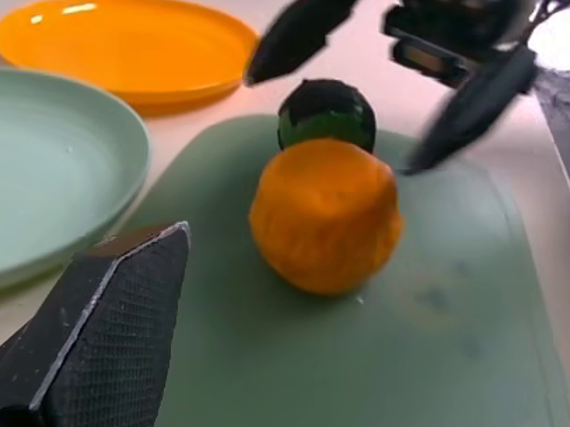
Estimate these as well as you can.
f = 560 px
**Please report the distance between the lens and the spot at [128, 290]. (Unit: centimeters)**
7.7 centimeters.

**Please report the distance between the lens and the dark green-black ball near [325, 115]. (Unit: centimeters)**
29.6 centimeters.

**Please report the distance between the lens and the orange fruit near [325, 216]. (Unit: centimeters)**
22.3 centimeters.

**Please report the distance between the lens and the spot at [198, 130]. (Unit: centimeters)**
36.6 centimeters.

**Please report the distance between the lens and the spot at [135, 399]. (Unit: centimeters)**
7.8 centimeters.

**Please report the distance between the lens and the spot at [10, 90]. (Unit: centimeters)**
35.2 centimeters.

